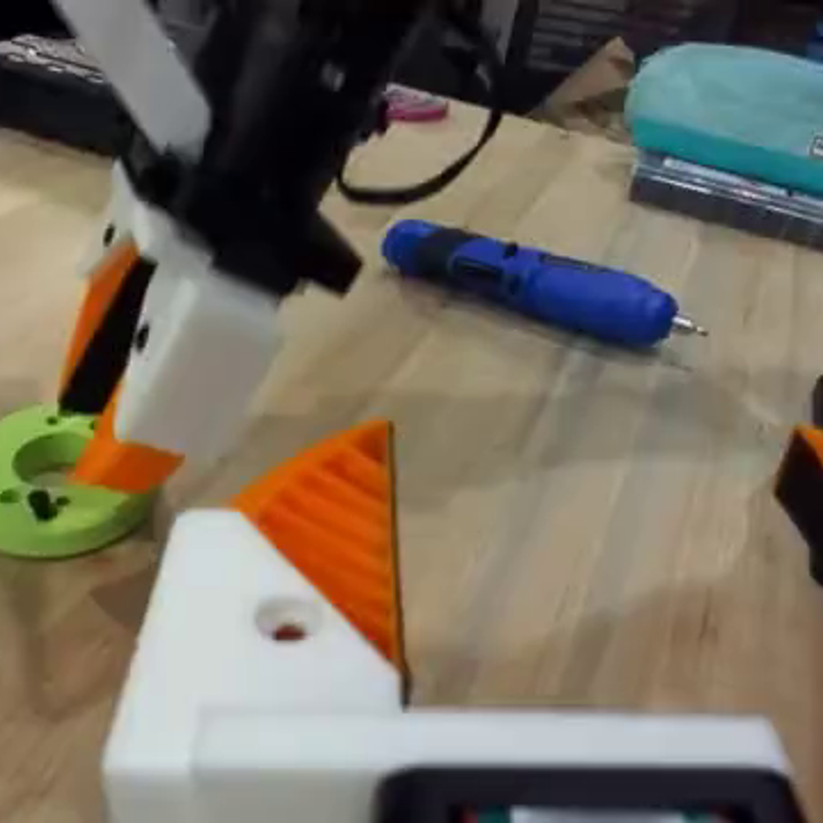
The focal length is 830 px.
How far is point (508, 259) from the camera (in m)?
0.558
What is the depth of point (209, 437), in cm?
27.6
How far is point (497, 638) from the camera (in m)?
0.355
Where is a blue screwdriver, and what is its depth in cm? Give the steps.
Pixel: (584, 298)
Edges: (534, 318), (554, 254)
Size in pixels = sqrt((554 - 534)^2 + (318 - 254)^2) = 67 px
True size ≈ 4.3 cm
Distance = focal length * true size / size in pixels = 830 * 4.3 / 67 = 53.3 cm
